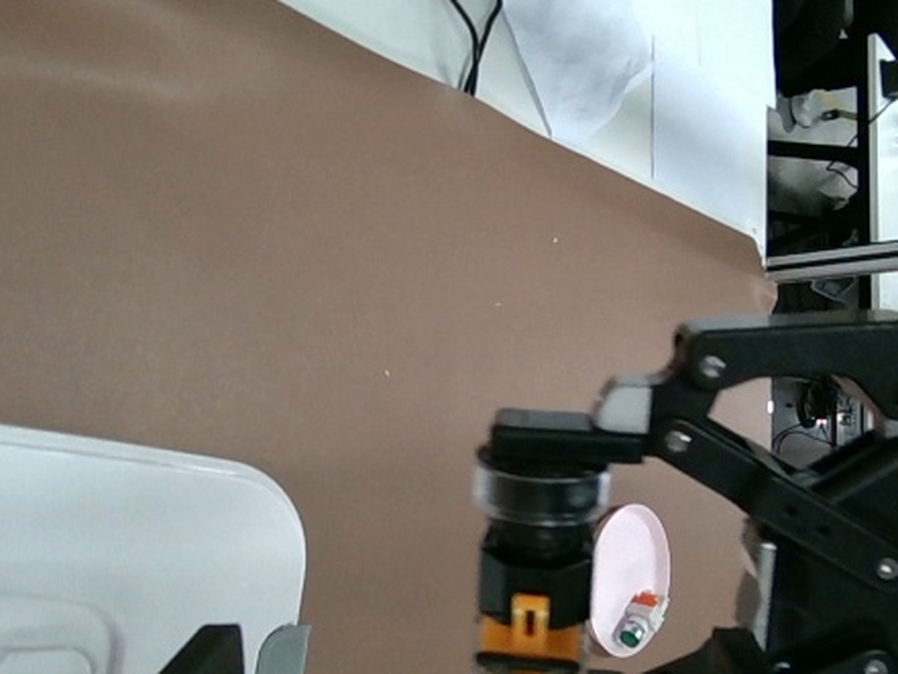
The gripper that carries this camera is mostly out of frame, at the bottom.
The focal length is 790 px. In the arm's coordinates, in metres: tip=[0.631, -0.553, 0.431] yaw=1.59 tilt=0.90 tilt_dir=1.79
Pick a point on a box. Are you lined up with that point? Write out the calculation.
Box: at (72, 546)
Spot straight below the gripper: (13, 553)
Error right in the image: about 0.024 m
Error up in the image: about 0.001 m
Image right, in the arm's axes = (cos(yaw), sin(yaw)) = (cos(1.59), sin(1.59)) = (-0.019, 1.000)
Image up, in the arm's axes = (-sin(yaw), cos(yaw)) = (-1.000, -0.019)
Move = error right * image right + error up * image up = 0.024 * (-0.019, 1.000) + 0.001 * (-1.000, -0.019) = (-0.001, 0.024) m
Goal = tip + move = (0.631, -0.553) + (-0.001, 0.024) = (0.630, -0.529) m
Distance to move = sqrt((-0.001)^2 + 0.024^2) = 0.024 m
Lined up (within 0.02 m)? 0.024 >= 0.02, so no
